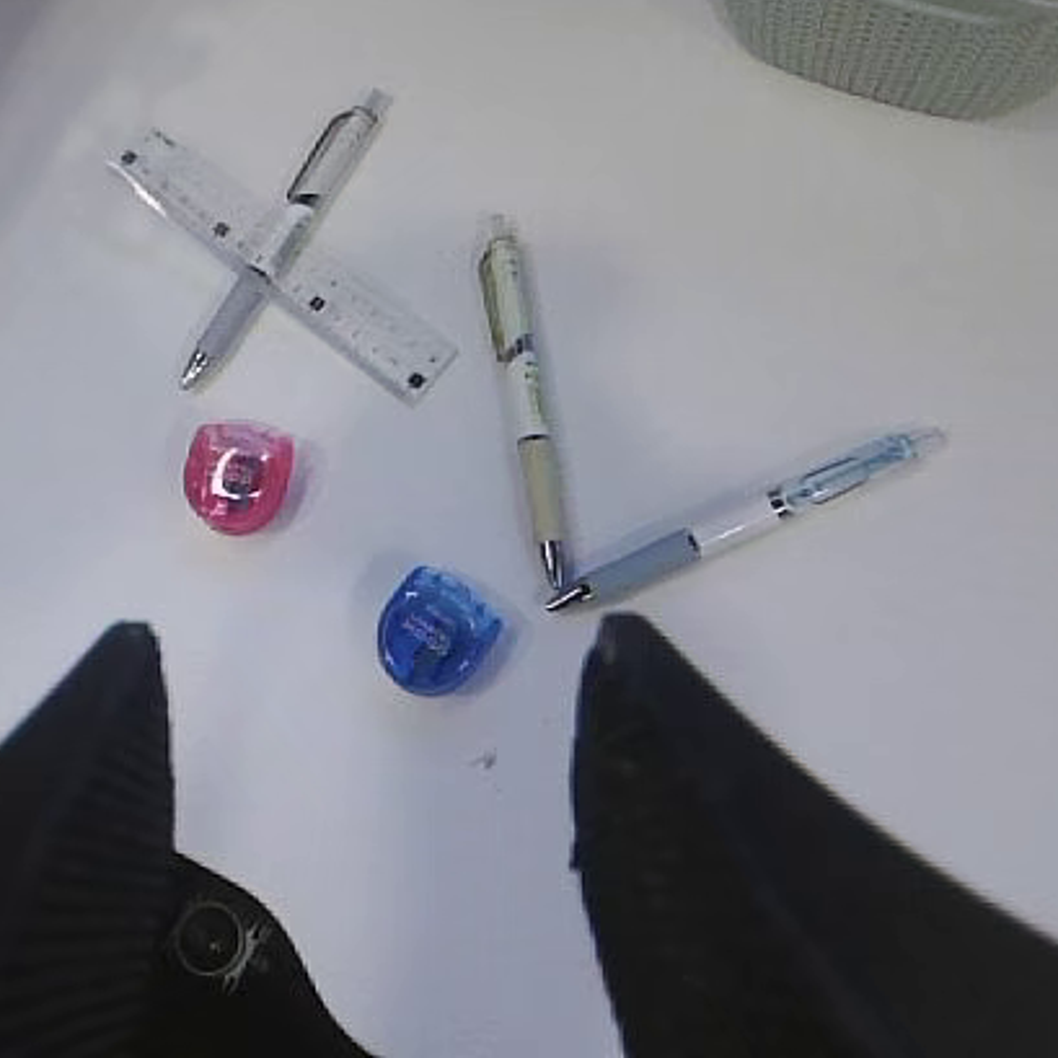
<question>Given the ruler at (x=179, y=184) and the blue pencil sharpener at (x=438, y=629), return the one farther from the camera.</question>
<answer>The ruler</answer>
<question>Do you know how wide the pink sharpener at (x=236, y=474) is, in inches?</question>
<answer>Approx. 1.5 in</answer>
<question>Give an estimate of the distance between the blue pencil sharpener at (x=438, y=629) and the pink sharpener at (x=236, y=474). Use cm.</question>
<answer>Approx. 9.3 cm</answer>
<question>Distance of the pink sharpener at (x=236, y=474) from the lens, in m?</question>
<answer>Approx. 0.463 m</answer>
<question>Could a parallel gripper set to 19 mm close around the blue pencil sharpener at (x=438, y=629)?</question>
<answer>No</answer>
